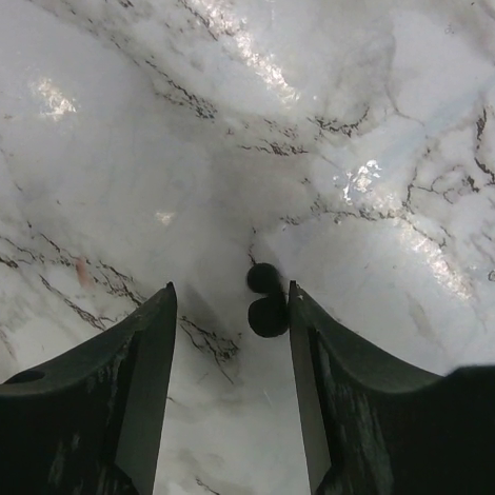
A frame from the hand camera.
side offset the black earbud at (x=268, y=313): Right by 1.4 cm
